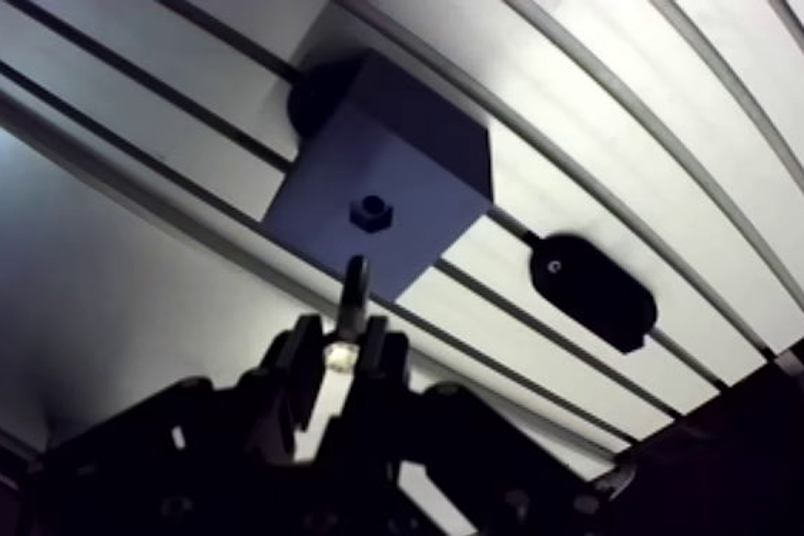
* **the blue-grey block located at x=395, y=150 grasp width:** 0.075 metres
